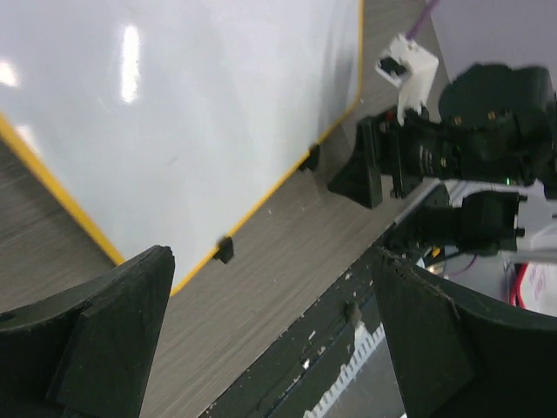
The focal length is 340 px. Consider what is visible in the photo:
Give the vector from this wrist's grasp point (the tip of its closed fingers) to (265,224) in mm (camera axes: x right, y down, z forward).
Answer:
(-13, -3, 232)

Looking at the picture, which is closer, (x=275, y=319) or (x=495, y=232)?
(x=275, y=319)

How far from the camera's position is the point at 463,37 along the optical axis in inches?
25.45

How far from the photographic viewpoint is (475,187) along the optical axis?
0.702 metres

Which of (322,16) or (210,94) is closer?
(210,94)

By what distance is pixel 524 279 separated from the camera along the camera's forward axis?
783 mm

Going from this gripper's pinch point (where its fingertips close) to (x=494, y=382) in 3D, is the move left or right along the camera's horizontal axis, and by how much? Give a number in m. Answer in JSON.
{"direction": "right", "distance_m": 0.046}

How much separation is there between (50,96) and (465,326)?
0.179m

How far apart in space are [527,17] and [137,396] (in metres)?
0.764

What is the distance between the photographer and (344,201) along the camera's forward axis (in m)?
0.462

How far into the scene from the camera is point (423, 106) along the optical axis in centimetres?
35.1

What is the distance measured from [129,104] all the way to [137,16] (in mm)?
43

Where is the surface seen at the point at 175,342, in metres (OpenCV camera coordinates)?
(-0.096, 0.121, 0.314)

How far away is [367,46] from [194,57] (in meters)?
0.388

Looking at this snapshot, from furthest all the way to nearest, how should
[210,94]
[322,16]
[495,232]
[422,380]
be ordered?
[495,232] → [322,16] → [210,94] → [422,380]

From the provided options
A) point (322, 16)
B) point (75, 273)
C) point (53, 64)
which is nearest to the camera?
point (53, 64)

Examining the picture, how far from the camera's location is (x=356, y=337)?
45.8 cm

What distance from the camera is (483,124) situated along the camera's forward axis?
24.3 cm

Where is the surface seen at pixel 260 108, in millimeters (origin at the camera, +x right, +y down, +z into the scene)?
(-15, -84, 279)

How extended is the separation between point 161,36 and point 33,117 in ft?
0.247

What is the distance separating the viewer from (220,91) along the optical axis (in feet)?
0.763

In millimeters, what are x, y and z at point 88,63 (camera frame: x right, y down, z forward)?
(-88, -68, 156)

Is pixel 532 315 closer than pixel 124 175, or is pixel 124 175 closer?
pixel 532 315

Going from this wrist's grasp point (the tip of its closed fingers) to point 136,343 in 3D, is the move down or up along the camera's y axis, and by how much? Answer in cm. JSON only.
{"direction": "down", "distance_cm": 2.4}

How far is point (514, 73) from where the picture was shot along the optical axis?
241 millimetres

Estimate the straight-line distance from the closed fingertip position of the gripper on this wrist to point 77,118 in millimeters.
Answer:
116

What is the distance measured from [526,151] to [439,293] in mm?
252
